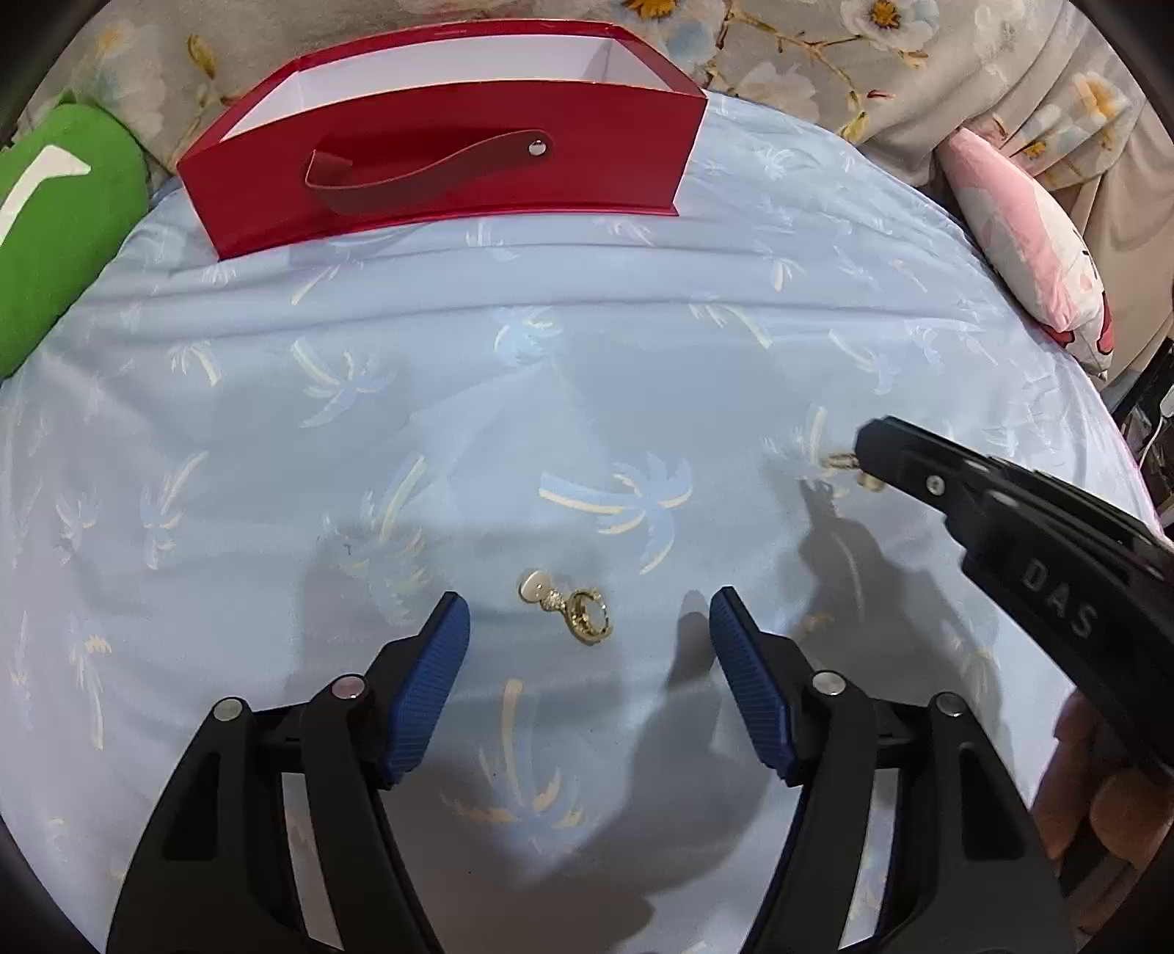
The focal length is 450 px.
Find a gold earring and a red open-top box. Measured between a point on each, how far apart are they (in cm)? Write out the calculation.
Gold earring: pixel (573, 610), depth ≈ 12.7 cm
Red open-top box: pixel (447, 139), depth ≈ 19.0 cm
Difference across the image ≈ 23.6 cm
Depth difference = 19.0 − 12.7 = 6.3 cm
Straight-line distance = √(difference across the image² + depth difference²) = √(23.6² + 6.3²) = 24.4 cm
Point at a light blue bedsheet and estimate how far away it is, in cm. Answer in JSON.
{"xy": [587, 410], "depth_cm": 16.5}
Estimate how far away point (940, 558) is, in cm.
14.9
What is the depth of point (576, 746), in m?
0.107
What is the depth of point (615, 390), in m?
0.171
